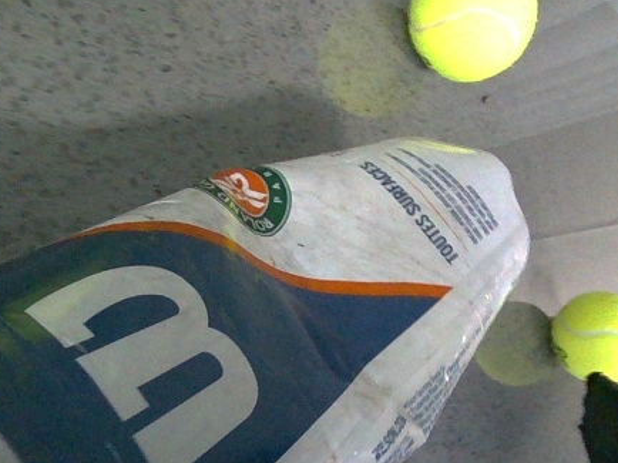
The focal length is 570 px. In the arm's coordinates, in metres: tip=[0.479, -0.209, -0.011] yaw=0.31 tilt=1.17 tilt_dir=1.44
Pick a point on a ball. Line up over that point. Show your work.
Ball: at (600, 334)
Spot straight below the gripper: (329, 406)
Offset right in the image ≈ 0.315 m
Offset up in the image ≈ 0.114 m
Image right, in the arm's axes = (cos(yaw), sin(yaw)) = (cos(0.31), sin(0.31)) = (0.952, 0.305)
Image up, in the arm's axes = (-sin(yaw), cos(yaw)) = (-0.305, 0.952)
Move = offset right × image right + offset up × image up = 0.315 × (0.952, 0.305) + 0.114 × (-0.305, 0.952) = (0.265, 0.205) m
New position = tip + move = (0.479, -0.209) + (0.265, 0.205) = (0.744, -0.004) m
Distance to move = √(0.265² + 0.205²) = 0.335 m
Lined up before the move (within 0.02 m)? 0.335 ≥ 0.02, so no
